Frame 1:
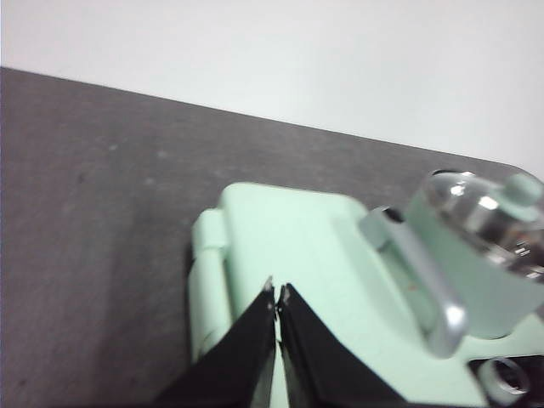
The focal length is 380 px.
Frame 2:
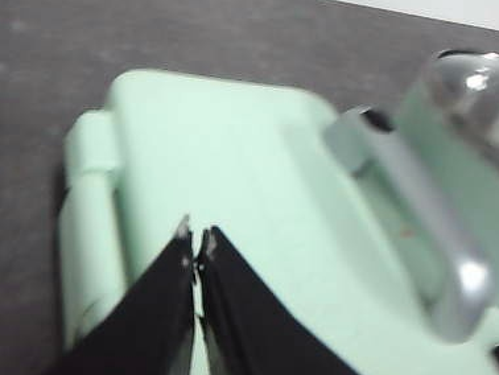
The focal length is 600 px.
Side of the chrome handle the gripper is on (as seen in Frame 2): left
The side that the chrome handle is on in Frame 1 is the right.
